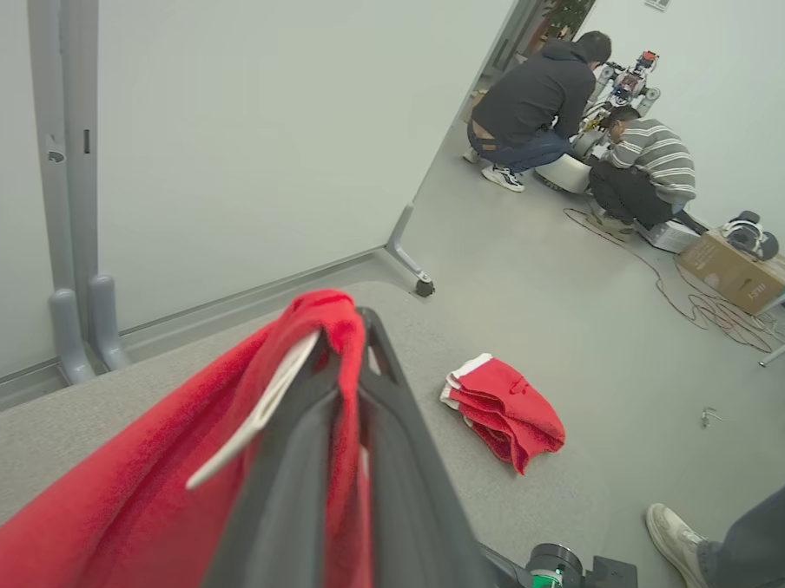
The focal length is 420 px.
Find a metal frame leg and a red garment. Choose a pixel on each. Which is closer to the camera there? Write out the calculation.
Metal frame leg: pixel (412, 265), depth ≈ 146.1 cm
Red garment: pixel (509, 413), depth ≈ 54.0 cm
Compare the depths: 54.0 < 146.1
Closer to the camera: red garment
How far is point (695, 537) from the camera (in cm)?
92.6
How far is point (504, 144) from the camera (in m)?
2.365
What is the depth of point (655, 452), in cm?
125.4
